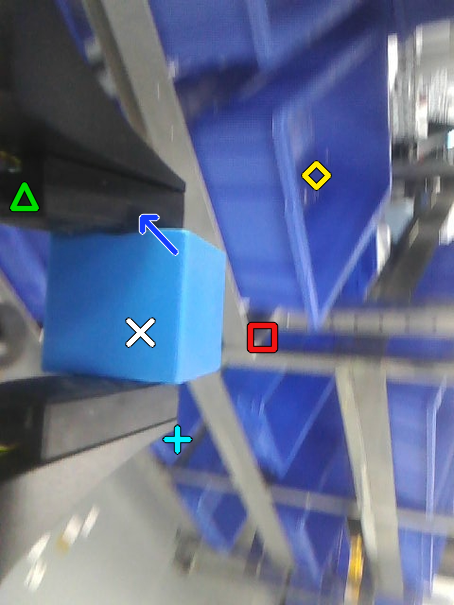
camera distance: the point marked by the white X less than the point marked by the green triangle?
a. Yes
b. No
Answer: b
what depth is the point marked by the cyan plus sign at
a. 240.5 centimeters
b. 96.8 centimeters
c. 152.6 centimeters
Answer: c
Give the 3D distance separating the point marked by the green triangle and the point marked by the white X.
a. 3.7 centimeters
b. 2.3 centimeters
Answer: a
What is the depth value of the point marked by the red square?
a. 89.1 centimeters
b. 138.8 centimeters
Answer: a
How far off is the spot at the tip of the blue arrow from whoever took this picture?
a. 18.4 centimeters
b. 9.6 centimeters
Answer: b
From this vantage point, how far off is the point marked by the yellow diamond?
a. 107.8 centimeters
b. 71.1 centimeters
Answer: a
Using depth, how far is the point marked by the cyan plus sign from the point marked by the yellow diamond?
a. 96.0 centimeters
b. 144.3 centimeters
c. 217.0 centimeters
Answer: a
